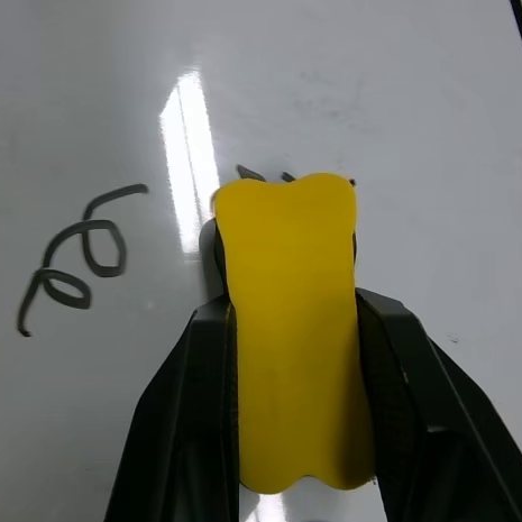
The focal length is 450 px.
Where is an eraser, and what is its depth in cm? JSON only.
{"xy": [290, 338], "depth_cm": 8.7}
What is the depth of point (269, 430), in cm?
8.3
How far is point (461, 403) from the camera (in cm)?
6.5
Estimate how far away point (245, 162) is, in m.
0.120
